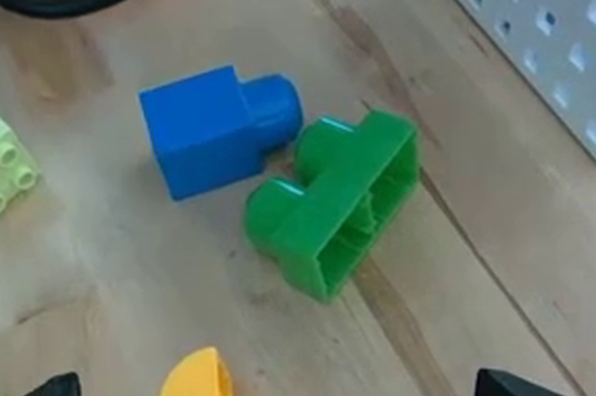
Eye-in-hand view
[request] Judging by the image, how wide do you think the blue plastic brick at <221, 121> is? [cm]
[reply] roughly 5.8cm
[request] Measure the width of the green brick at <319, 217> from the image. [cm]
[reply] roughly 4.0cm
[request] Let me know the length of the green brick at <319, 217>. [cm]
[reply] roughly 6.5cm
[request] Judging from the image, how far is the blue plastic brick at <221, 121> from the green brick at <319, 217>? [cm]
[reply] roughly 5.6cm
